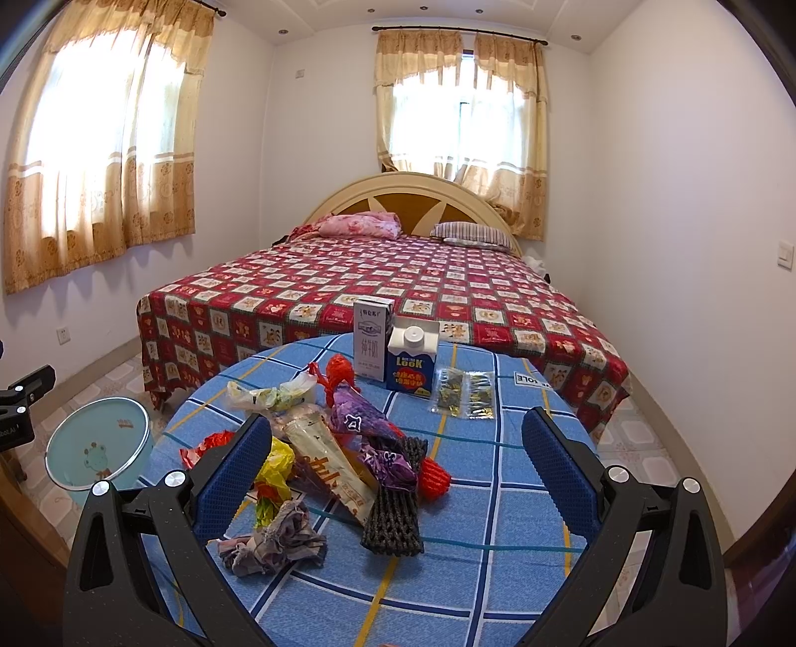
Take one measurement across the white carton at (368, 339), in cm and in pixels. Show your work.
Real size ≈ 5.8 cm
Endpoints: (353, 339), (389, 339)
Apparent size = 389 - 353 = 36 px
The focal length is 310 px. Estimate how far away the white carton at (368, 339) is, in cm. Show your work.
Depth = focal length · real size / apparent size = 310 · 5.8 / 36 = 49.9 cm
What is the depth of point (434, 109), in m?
2.173
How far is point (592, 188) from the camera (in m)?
2.100
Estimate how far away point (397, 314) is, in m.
0.792
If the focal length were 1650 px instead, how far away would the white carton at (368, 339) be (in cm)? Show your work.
Depth = focal length · real size / apparent size = 1650 · 5.8 / 36 = 265.8 cm
